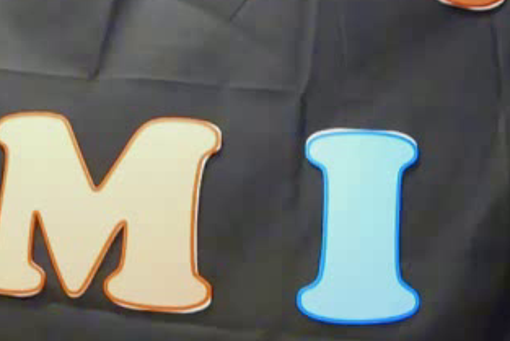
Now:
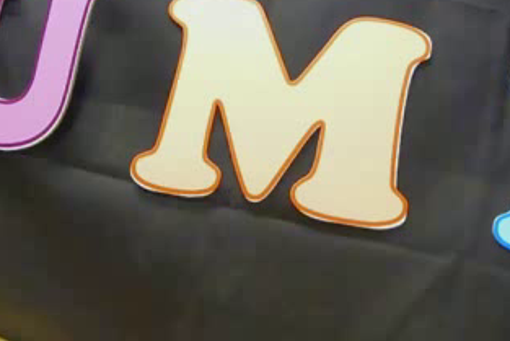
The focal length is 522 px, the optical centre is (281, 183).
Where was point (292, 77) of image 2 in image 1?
[96, 184]
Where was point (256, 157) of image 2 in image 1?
[71, 258]
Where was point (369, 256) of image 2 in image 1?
[182, 338]
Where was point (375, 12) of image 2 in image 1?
[169, 111]
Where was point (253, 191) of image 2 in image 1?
[72, 288]
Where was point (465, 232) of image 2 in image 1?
[270, 307]
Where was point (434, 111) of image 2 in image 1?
[228, 198]
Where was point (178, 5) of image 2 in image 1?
[0, 128]
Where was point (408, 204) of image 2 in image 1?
[211, 288]
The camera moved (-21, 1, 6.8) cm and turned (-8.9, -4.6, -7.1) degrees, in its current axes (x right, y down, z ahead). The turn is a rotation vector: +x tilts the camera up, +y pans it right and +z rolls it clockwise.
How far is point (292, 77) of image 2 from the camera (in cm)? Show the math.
In image 1: (96, 184)
Lens distortion: too large to triangulate
Depth by eye ≈ 64.6 cm
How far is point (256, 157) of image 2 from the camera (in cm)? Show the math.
In image 1: (71, 258)
Lens distortion: too large to triangulate
Depth by eye ≈ 63.4 cm
